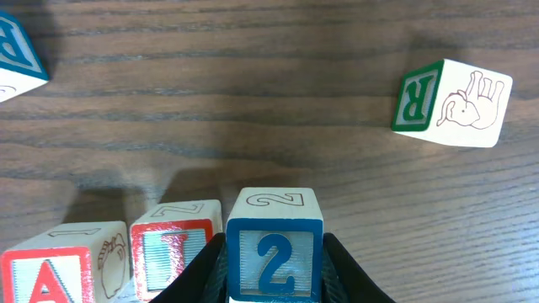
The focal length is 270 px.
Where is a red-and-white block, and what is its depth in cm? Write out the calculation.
Location: (173, 231)
Edges: (134, 271), (204, 200)
Size in pixels = √((204 − 134)² + (271 − 200)²) = 100 px
Real size ≈ 3.8 cm
Depth = focal length × real size / size in pixels = 270 × 3.8 / 100 = 10.3 cm
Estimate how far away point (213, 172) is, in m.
0.129
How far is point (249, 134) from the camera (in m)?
0.130
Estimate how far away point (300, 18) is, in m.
0.129
